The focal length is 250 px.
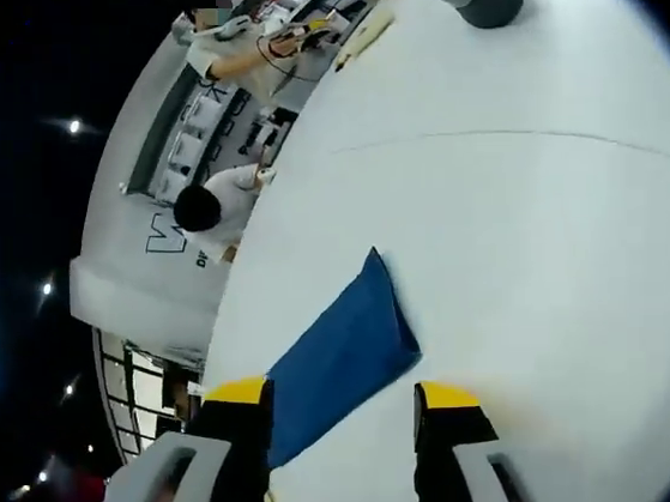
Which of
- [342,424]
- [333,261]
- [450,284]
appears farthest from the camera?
[333,261]

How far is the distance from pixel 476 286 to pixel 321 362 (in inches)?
5.87

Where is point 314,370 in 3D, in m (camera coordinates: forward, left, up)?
(0.212, 0.019, -0.109)

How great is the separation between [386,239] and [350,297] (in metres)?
0.081

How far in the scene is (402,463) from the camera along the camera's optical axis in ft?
0.371

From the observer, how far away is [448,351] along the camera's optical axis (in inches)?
6.07

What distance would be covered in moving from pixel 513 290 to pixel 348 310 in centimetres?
15.3

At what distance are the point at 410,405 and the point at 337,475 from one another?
7.5 centimetres

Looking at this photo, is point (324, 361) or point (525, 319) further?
point (324, 361)

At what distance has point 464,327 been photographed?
15.9 cm

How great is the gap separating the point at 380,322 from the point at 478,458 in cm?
16.5

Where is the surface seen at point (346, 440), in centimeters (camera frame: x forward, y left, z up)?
(14.5, -0.9, -13.6)

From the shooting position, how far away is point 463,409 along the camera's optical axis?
7.0 centimetres

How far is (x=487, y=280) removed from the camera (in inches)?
6.76

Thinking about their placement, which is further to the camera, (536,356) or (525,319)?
(525,319)

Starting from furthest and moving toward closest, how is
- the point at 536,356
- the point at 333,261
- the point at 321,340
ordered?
the point at 333,261
the point at 321,340
the point at 536,356

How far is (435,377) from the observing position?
146mm

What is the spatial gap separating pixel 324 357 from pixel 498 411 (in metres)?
0.157

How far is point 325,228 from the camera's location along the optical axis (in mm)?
393

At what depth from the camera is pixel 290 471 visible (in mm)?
144

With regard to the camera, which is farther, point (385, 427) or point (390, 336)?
point (390, 336)

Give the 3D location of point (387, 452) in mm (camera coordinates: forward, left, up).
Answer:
(124, -35, -131)

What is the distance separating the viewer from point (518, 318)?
0.136 m
